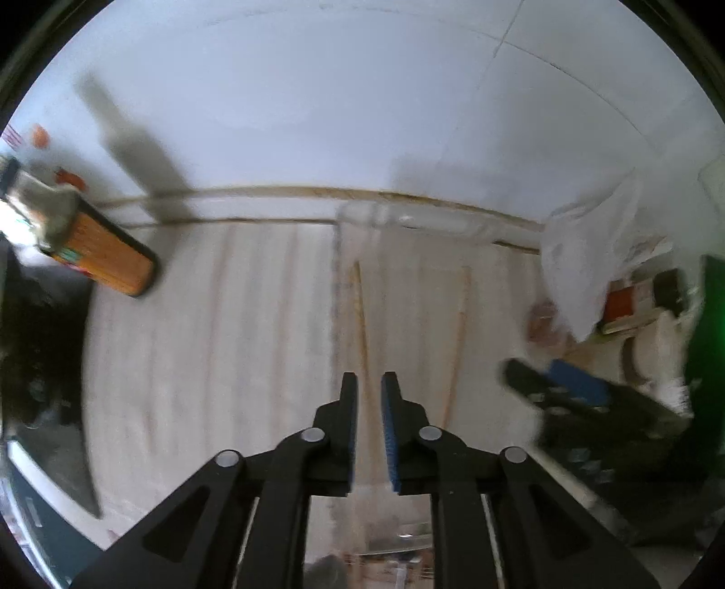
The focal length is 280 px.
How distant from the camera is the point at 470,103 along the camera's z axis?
0.507 feet

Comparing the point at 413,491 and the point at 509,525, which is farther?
the point at 413,491

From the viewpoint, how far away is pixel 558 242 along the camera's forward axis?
20.8cm

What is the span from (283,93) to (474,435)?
0.37 m

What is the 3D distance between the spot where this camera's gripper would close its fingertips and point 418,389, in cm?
15.9

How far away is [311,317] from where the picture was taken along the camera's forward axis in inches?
10.96

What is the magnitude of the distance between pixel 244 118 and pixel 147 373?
289mm

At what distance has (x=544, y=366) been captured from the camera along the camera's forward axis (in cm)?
28.8

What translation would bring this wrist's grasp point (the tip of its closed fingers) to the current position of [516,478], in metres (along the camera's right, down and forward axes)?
(0.041, 0.011, -0.075)

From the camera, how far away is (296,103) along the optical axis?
0.544 ft

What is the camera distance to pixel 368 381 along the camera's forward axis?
0.883 ft

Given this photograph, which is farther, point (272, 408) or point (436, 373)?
point (436, 373)

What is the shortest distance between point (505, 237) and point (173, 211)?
1.409 ft

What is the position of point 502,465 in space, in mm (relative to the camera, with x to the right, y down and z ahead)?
(38, 44, 61)

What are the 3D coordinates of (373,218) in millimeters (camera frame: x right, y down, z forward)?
(10, -101, 304)

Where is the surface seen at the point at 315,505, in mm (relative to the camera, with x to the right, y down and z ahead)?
(-52, 207, 235)

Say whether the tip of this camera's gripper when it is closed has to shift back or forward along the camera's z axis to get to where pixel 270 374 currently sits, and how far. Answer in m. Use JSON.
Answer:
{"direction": "forward", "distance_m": 0.132}

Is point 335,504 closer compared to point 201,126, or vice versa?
point 201,126

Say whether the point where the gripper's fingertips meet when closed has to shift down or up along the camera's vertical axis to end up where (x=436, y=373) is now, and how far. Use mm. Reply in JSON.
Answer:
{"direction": "down", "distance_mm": 33}

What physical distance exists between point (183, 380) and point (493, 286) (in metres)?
0.37

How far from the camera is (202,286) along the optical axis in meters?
0.27

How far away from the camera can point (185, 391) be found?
24.7 centimetres

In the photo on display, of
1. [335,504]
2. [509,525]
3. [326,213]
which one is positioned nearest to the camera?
[509,525]

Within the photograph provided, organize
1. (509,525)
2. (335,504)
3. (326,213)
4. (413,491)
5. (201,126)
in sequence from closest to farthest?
(509,525)
(413,491)
(201,126)
(335,504)
(326,213)

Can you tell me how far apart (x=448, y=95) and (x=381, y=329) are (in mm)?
223

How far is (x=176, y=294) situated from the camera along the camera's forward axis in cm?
26.8

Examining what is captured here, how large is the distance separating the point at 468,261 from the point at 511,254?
0.07 metres
